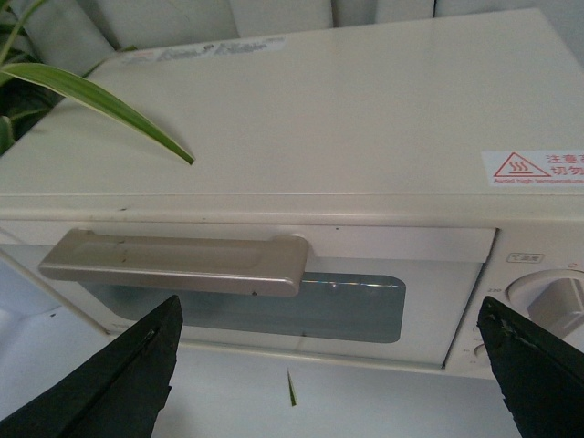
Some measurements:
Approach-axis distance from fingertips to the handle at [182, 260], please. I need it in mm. about 59 mm
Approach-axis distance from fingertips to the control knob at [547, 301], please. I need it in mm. about 47 mm
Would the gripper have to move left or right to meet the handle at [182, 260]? left
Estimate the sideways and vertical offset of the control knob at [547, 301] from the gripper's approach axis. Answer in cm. 10.6 cm right, then 4.2 cm down
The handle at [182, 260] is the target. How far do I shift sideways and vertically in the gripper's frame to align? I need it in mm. 58 mm left, then 28 mm down
